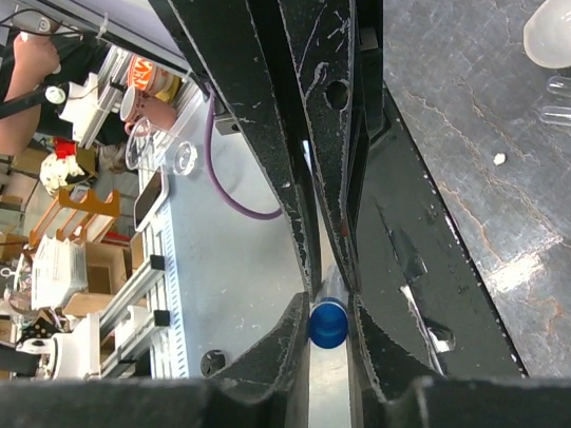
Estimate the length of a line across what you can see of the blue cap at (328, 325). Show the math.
Real size ~ 1.7 cm
Endpoints: (328, 297), (328, 348)
Size in the image = 348 - 297 = 51 px
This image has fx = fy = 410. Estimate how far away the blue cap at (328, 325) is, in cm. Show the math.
Distance from the camera = focal length * real size / size in the image = 410 * 1.7 / 51 = 13.7 cm
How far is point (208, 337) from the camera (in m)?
0.600
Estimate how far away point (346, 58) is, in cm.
12.5
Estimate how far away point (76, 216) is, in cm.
256.0
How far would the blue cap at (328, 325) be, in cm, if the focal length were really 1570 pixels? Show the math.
Distance from the camera = focal length * real size / size in the image = 1570 * 1.7 / 51 = 52.3 cm
